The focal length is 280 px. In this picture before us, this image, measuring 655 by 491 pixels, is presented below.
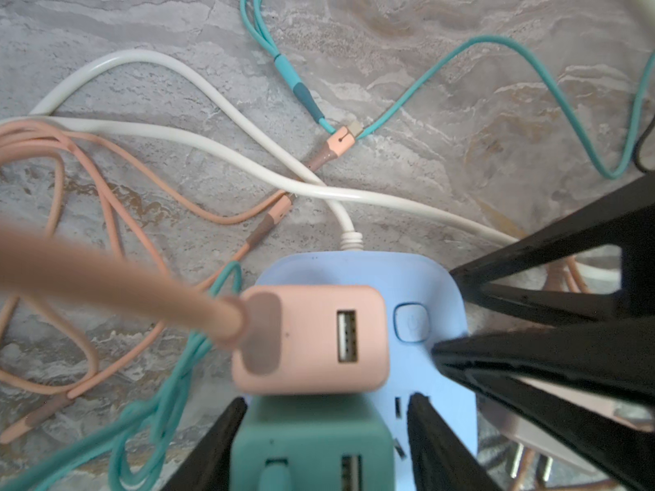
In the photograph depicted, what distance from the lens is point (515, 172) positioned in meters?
0.172

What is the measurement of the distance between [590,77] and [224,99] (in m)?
0.245

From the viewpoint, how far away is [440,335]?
11.8cm

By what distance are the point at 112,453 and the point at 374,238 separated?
0.152 meters

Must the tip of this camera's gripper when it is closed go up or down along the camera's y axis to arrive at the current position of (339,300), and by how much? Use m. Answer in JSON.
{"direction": "up", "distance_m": 0.039}

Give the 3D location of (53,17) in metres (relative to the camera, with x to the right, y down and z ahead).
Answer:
(-0.168, -0.131, 0.172)

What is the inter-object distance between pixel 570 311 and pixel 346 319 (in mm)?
106

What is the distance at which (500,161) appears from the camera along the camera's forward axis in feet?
0.569

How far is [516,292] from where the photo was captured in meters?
0.126

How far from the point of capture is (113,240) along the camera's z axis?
14.5 cm

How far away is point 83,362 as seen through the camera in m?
0.135

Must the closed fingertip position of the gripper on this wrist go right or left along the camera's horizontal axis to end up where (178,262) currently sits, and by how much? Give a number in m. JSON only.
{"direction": "left", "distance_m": 0.079}

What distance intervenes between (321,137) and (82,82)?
144 mm

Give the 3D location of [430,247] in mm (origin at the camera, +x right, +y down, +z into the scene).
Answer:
(59, 1, 159)

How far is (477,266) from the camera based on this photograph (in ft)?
0.404

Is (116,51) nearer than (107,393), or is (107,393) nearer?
(107,393)

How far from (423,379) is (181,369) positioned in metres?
0.111

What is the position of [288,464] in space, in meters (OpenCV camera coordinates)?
(-0.009, 0.048, 0.064)

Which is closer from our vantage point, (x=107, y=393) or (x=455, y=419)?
(x=455, y=419)

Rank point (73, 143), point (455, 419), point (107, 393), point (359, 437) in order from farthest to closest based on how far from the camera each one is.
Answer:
point (73, 143) → point (107, 393) → point (455, 419) → point (359, 437)

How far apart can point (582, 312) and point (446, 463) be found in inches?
3.74

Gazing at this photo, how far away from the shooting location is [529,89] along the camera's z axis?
186 millimetres

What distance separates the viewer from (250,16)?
0.181 meters

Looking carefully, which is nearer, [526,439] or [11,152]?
[526,439]

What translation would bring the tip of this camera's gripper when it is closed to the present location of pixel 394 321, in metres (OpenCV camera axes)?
(0.029, -0.022, 0.025)

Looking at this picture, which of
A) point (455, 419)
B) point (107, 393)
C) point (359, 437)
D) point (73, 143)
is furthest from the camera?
point (73, 143)

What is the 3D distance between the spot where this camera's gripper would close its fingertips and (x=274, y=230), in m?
0.091
